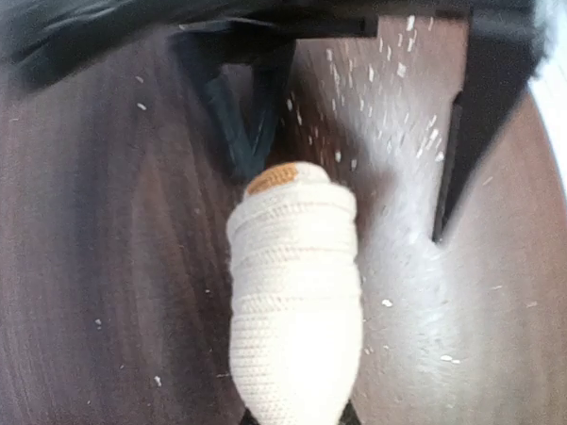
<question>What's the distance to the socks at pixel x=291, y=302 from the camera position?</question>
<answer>6.4 centimetres</answer>
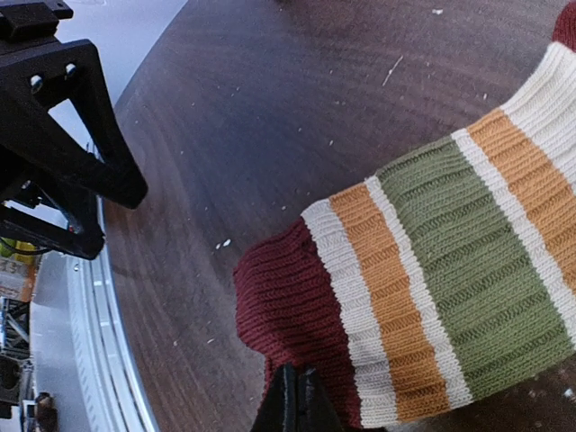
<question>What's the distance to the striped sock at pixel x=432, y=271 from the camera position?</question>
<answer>8.7 centimetres</answer>
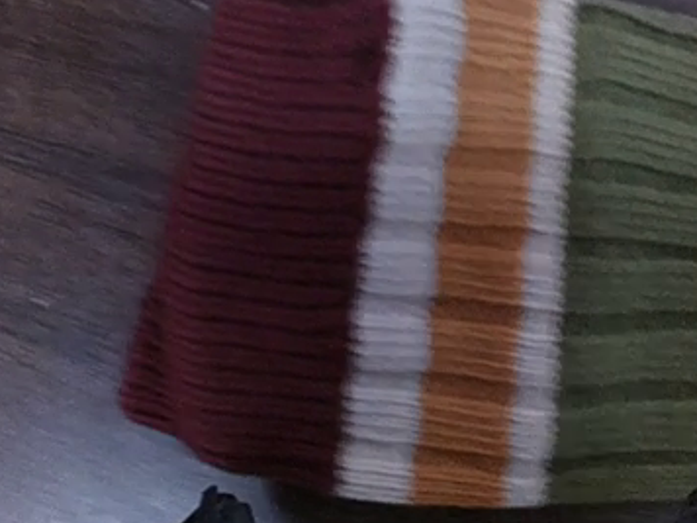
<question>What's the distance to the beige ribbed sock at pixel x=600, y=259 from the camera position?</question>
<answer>9.7 centimetres</answer>
